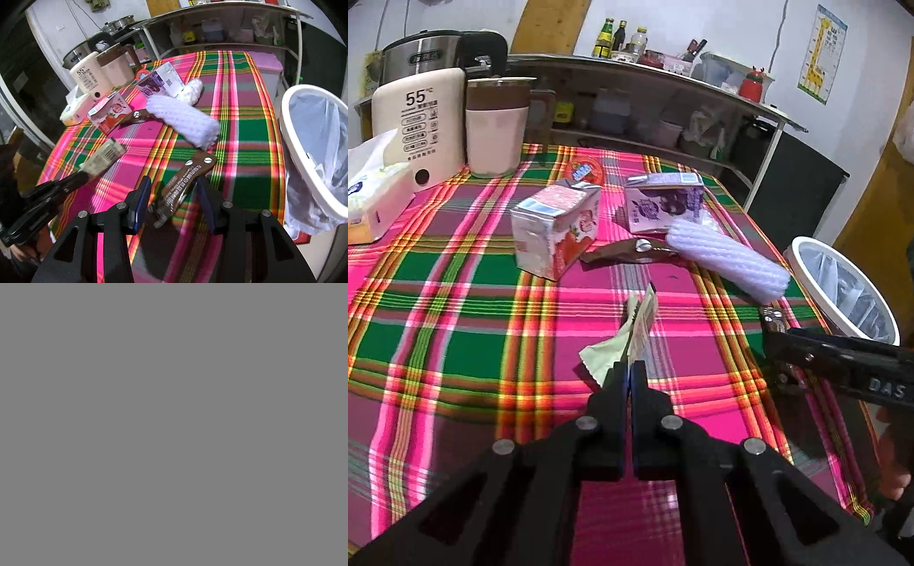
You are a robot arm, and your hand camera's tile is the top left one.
The distance separating the surface at column 76, row 57 and the purple carton at column 160, row 81 is roughly 362 millimeters.
The brown coffee sachet at column 187, row 178 sits 124 millimeters from the camera.
Relative to the camera, the strawberry carton at column 110, row 113 sits at a depth of 221 millimeters.
Measured point to point, the strawberry carton at column 110, row 113 and the brown coffee sachet at column 187, row 178 are 183 millimeters apart.
Seen from the camera, the purple carton at column 160, row 81 lies at a depth of 173 millimeters.
